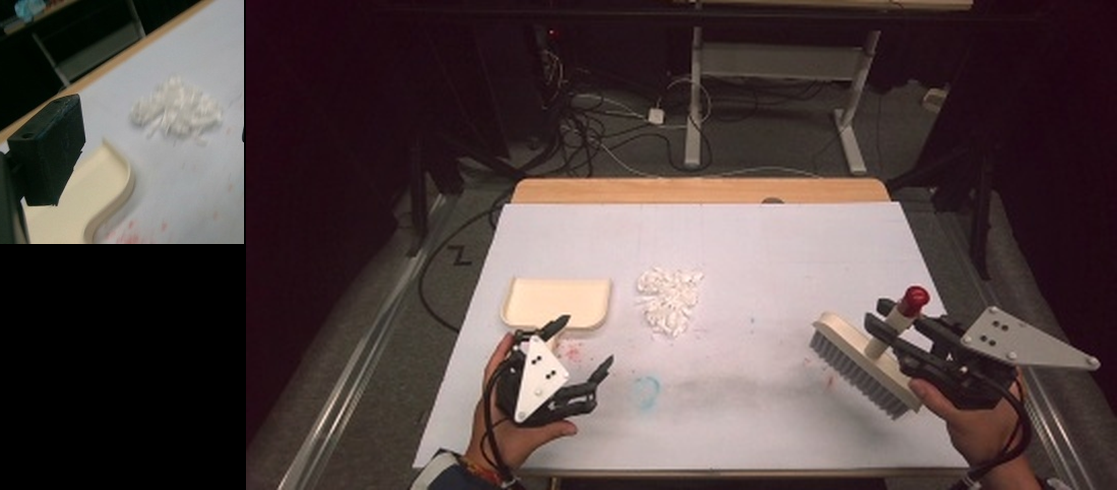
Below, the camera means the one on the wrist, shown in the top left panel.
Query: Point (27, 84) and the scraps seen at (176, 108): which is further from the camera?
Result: point (27, 84)
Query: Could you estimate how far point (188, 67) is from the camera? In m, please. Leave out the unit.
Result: 0.37
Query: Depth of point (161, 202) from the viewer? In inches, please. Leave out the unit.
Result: 8
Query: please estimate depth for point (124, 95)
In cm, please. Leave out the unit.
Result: 39
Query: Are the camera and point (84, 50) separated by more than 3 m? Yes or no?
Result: No
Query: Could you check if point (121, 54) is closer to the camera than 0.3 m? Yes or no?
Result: No
